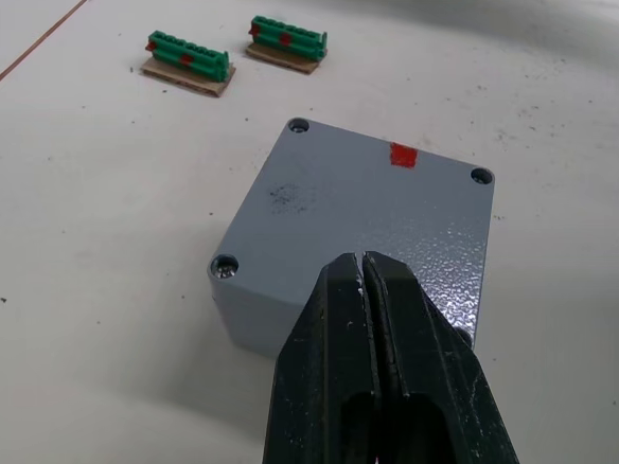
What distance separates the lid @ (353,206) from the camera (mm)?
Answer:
about 132 mm
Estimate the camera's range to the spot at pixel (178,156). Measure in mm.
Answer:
about 214 mm
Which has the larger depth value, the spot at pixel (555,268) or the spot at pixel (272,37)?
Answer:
the spot at pixel (272,37)
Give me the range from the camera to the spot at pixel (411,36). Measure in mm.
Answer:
about 288 mm
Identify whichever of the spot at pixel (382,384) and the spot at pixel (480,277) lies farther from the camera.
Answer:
the spot at pixel (480,277)
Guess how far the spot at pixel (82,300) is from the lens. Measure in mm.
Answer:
about 168 mm
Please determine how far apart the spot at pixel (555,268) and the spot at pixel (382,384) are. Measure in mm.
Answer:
about 162 mm
